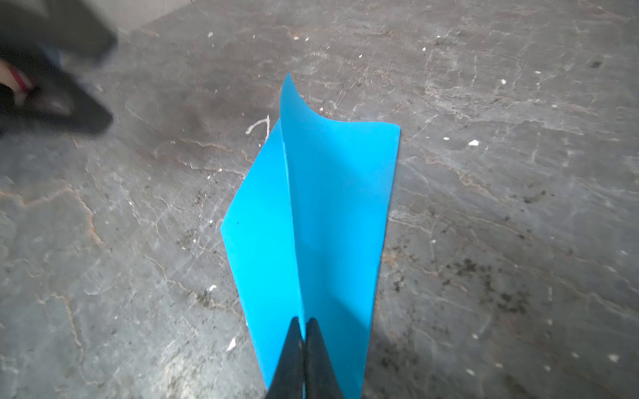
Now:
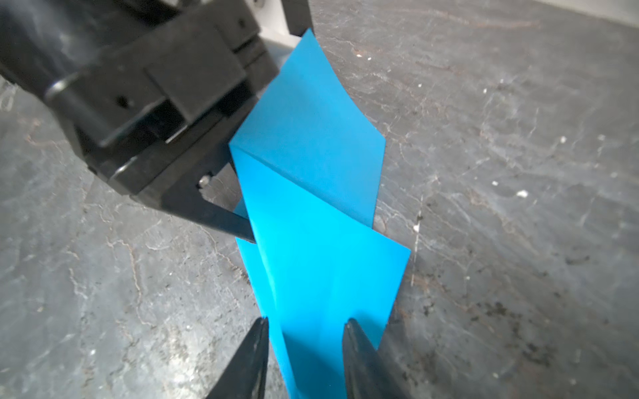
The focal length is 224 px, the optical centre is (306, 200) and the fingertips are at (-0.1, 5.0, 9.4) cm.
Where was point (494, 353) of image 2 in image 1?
[470, 313]
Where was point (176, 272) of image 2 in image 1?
[122, 314]
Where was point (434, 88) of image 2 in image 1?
[374, 56]
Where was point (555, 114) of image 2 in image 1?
[493, 58]
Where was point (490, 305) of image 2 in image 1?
[459, 264]
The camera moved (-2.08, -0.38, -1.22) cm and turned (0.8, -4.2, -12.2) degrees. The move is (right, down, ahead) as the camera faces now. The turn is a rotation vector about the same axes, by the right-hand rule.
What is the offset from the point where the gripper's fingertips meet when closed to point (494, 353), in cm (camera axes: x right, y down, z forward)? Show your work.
In image 1: (470, 313)
Lens distortion: small
Without the rotation = (470, 313) rotated by (-0.8, 4.2, 12.2) degrees = (468, 359)
Shift in x = 468 - 494 = -26 px
Pixels from centre = 468 - 306 = 162 px
Depth = (focal length × move right - pixels from centre × move ahead) / shift = (224 × (-2.08) - 162 × (-1.22)) / (-26) = (-465.92 - (-197.64)) / (-26) = -268.28 / (-26) = 10.3 cm
Right of the camera ≈ 8.7 cm
Down from the camera ≈ 6.6 cm
Offset = (right, down, depth) - fingertips = (8.7, 6.6, 10.3) - (-0.1, 5.0, 9.4) = (8.8, 1.6, 0.9) cm
Between the fingers? no
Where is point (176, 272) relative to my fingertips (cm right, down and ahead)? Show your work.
In image 1: (122, 314)
Lens distortion: small
Without the rotation = (122, 314) rotated by (-0.8, 4.2, 12.2) degrees = (128, 273)
Shift in x = 128 - 176 = -48 px
Pixels from centre = 128 - 306 = -178 px
Depth = (focal length × move right - pixels from centre × move ahead) / shift = (224 × (-2.08) - (-178) × (-1.22)) / (-48) = (-465.92 - 217.16) / (-48) = -683.08 / (-48) = 14.2 cm
Right of the camera ≈ -8.2 cm
Down from the camera ≈ 4.3 cm
Offset = (right, down, depth) - fingertips = (-8.2, 4.3, 14.2) - (-0.1, 5.0, 9.4) = (-8.1, -0.7, 4.8) cm
Between the fingers? no
